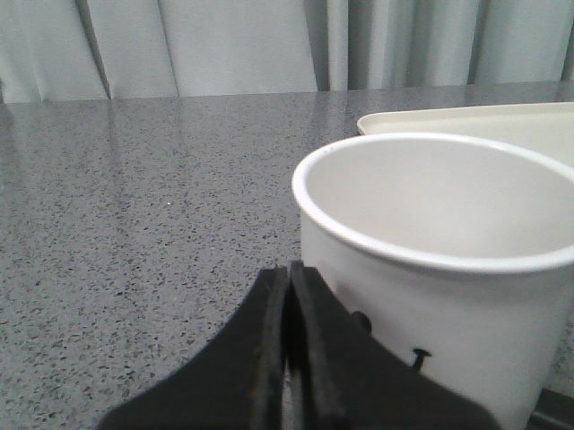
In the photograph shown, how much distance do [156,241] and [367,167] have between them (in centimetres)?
15.2

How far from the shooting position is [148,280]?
9.35 inches

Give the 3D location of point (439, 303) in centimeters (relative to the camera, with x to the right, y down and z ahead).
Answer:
(3.7, 2.7, 10.8)

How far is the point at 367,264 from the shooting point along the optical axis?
0.113 meters

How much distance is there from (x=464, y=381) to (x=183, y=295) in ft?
0.480

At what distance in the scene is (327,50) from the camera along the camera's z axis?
23.36 inches

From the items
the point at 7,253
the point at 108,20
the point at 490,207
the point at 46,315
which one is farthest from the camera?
the point at 108,20

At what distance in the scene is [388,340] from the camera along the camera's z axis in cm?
12.1

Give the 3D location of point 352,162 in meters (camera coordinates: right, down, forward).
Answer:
(0.026, -0.013, 0.176)

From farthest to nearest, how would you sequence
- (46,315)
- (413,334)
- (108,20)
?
(108,20) → (46,315) → (413,334)

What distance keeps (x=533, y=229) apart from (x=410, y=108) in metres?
0.389

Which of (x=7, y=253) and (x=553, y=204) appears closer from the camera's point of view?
(x=553, y=204)

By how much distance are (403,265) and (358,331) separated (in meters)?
0.028

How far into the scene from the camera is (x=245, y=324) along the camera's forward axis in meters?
0.086

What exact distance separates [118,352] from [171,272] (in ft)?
0.186

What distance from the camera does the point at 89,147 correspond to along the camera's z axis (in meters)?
0.423

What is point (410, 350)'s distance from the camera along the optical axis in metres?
0.119

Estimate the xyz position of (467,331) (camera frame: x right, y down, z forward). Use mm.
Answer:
(45, 34, 111)

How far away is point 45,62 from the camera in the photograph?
0.546m

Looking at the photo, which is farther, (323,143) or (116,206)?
(323,143)

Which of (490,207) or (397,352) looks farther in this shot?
(490,207)

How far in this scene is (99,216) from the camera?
0.302 m

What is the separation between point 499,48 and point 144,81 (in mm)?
492
